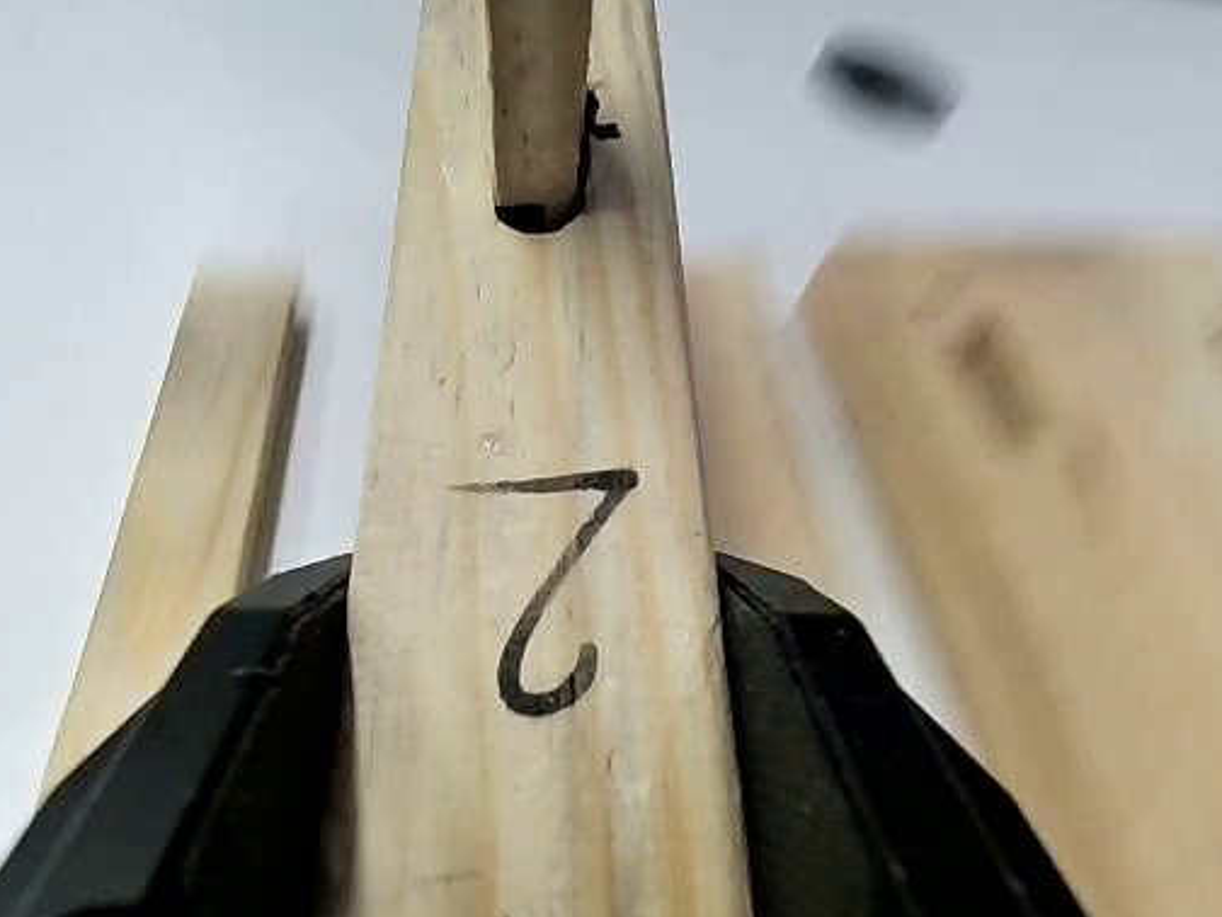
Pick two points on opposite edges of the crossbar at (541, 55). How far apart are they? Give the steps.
Actual size ≈ 1.1 cm
Edge pixels: (490, 55), (587, 55)
Apparent size = 587 - 490 = 97 px
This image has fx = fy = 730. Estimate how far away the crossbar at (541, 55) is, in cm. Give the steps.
Distance from the camera = focal length · actual size / apparent size = 730 · 1.1 / 97 = 8.3 cm
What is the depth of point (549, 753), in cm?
7.2
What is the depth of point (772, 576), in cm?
8.4
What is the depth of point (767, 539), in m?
0.20
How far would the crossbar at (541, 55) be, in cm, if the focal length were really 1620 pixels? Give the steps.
Distance from the camera = focal length · actual size / apparent size = 1620 · 1.1 / 97 = 18.4 cm
